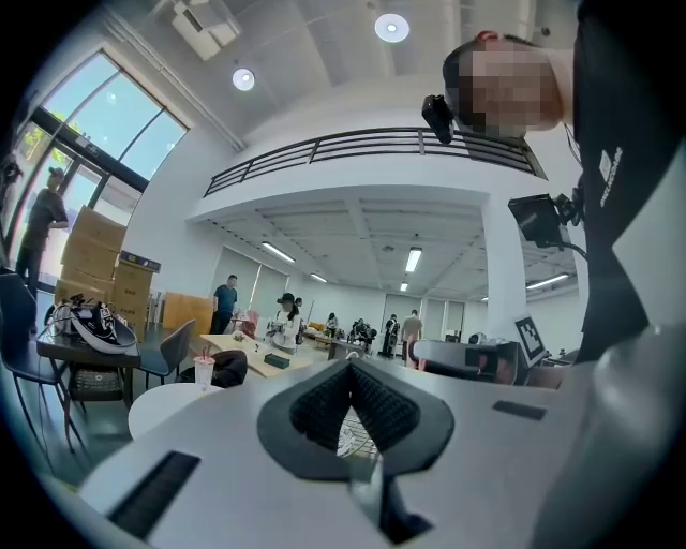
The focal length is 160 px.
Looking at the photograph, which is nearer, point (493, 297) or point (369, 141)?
point (493, 297)

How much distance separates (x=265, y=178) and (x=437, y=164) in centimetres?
226.3

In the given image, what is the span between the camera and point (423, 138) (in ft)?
5.394

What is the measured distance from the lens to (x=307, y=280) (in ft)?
18.431

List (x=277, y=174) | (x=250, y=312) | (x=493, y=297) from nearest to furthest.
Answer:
(x=493, y=297) → (x=277, y=174) → (x=250, y=312)

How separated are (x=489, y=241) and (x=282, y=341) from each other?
2.672 meters

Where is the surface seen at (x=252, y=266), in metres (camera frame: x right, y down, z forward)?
(-2.981, -0.317, 4.777)

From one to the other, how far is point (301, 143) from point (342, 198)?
1657 mm

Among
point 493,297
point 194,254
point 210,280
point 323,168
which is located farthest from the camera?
point 210,280

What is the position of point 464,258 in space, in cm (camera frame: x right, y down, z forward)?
(236.5, -34.5, 277.5)

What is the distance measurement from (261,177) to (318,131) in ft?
5.185

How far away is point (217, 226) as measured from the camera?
3.476m

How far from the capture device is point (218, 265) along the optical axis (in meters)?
3.673

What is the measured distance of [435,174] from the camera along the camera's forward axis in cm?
130.1

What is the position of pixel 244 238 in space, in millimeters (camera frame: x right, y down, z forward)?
(-2870, -1082, 4138)

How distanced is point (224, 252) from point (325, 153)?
369.6 cm

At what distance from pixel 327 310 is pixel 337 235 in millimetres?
2917

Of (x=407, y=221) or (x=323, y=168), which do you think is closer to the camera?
(x=323, y=168)

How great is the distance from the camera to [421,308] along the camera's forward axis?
498.5 centimetres

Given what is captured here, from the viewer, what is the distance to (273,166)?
2331 millimetres

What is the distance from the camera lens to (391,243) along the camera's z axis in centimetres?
302.2

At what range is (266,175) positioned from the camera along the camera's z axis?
2.060m

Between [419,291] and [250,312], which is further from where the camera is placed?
[419,291]
